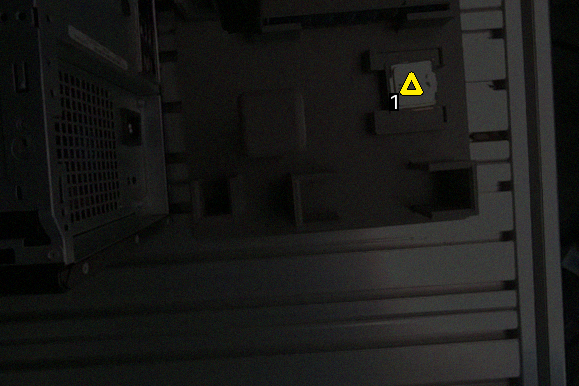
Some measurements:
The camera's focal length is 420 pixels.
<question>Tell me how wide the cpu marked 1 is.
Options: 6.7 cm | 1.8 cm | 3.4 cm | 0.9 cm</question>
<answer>3.4 cm</answer>
